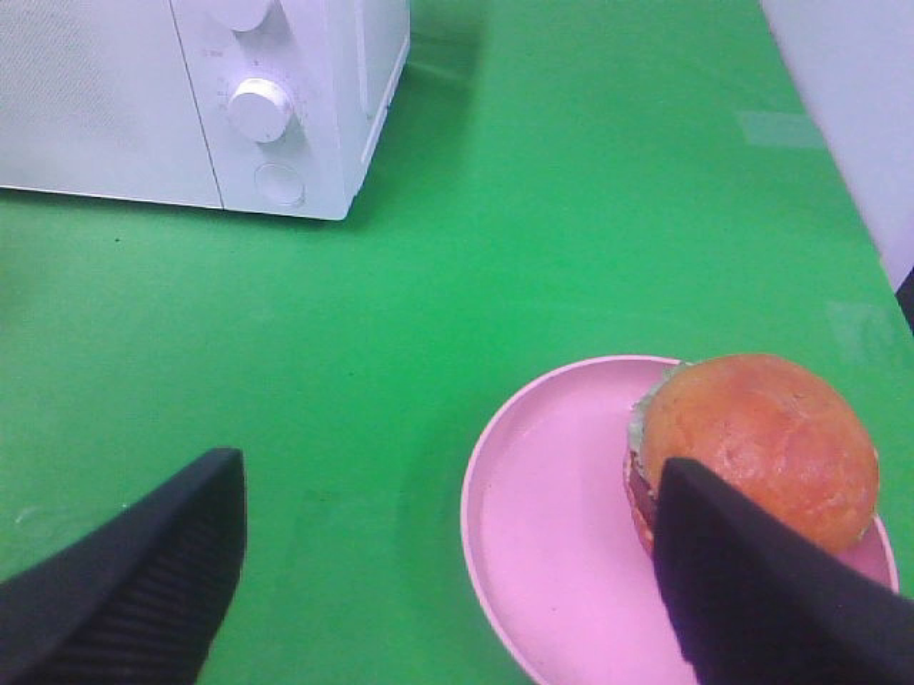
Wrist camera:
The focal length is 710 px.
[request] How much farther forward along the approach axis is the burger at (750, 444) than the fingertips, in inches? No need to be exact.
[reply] 6 inches along the approach axis.
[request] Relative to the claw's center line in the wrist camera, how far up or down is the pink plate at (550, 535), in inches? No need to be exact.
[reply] Moving 7 inches down aligns it.
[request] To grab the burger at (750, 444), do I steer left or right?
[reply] That's right.
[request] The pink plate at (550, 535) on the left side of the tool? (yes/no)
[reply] no
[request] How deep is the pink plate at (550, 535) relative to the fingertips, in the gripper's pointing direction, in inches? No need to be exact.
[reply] I'd say 8 inches.
